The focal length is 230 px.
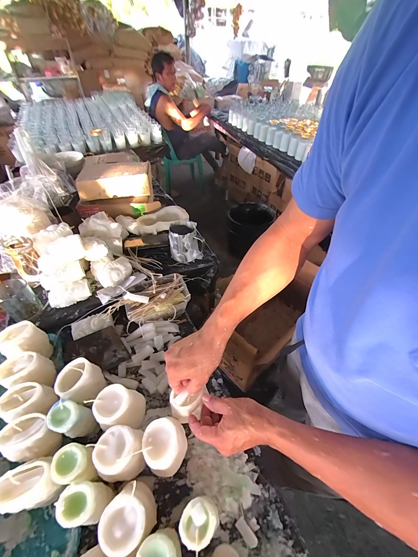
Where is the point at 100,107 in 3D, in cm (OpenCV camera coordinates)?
(-79.2, -124.9, 171.7)

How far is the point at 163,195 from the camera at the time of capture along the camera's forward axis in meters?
1.045

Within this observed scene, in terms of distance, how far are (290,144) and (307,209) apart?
57.08 inches

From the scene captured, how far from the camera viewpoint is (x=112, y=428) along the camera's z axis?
39.4cm

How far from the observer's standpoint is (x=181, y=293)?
659 mm

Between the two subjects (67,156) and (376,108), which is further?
(67,156)

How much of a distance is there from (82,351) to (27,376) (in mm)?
118

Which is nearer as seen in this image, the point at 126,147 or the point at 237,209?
the point at 126,147

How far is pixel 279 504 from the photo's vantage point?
1.340 ft

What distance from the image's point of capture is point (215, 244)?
1.964 m

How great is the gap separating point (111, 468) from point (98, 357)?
25.6 centimetres

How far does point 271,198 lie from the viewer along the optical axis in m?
1.797

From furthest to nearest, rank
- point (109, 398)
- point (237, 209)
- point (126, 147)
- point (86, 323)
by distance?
point (237, 209)
point (126, 147)
point (86, 323)
point (109, 398)

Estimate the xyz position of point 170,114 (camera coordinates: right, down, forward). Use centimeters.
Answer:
(-31.9, -137.0, 195.6)

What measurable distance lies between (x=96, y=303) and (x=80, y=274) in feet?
0.297

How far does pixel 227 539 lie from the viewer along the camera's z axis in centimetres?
38.1

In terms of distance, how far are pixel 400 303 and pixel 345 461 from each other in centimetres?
21.7

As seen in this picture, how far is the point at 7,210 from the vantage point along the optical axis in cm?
60.3

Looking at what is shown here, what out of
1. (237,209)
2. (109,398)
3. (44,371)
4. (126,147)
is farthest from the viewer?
(237,209)

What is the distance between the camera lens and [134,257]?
73.6 centimetres

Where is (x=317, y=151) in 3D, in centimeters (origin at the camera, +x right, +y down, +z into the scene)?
(13.4, -15.6, 29.0)

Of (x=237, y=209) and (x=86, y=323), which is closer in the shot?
(x=86, y=323)

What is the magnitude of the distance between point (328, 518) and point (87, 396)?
3.347 feet
